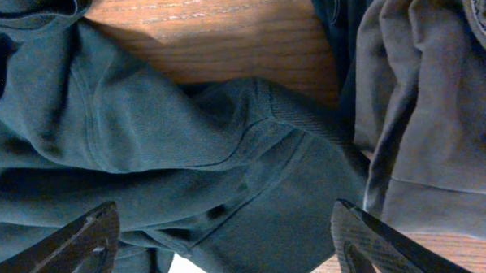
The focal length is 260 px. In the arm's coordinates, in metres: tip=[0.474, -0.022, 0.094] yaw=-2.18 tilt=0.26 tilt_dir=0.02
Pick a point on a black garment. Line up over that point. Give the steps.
Black garment: at (224, 162)
Going straight down, the gripper lands at: (243, 152)
Error right in the image ~ -0.012 m
Error up in the image ~ -0.007 m
Image right, in the arm's axes = (cos(yaw), sin(yaw)) = (cos(-2.18), sin(-2.18)) = (-0.572, -0.820)
Image up, in the arm's axes = (-sin(yaw), cos(yaw)) = (0.820, -0.572)
Move = error right * image right + error up * image up = -0.012 * (-0.572, -0.820) + (-0.007) * (0.820, -0.572) = (0.001, 0.014) m
Goal = tip + move = (0.474, -0.022) + (0.001, 0.014) = (0.475, -0.008) m
Length of the move = sqrt(0.001**2 + 0.014**2) = 0.014 m
Lined up before the move (within 0.02 m)? 0.014 < 0.02, so yes
